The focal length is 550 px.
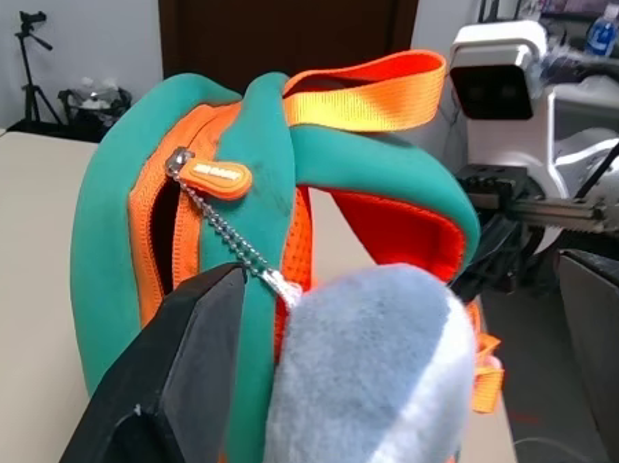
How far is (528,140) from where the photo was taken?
292 millimetres

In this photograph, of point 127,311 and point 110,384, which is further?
point 127,311

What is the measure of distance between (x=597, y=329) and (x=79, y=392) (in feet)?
1.246

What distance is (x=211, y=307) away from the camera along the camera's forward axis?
103 millimetres

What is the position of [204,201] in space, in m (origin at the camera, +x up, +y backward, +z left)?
(0.010, -0.187, 0.035)

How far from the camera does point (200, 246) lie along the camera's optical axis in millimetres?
186

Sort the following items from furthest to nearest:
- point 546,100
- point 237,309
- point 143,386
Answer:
1. point 546,100
2. point 237,309
3. point 143,386

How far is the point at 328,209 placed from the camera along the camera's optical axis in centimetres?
67.8

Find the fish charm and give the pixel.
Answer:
[362, 363]

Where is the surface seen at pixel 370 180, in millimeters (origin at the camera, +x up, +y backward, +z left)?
(19, -206, -24)

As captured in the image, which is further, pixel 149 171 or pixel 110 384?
pixel 149 171

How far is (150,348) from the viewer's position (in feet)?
0.291

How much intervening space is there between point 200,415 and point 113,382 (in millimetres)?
16

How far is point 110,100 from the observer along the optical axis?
237.5cm

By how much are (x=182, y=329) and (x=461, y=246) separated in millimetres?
160

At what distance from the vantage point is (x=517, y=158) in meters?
0.302

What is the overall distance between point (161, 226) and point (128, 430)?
0.129 meters

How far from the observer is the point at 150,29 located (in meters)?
2.227
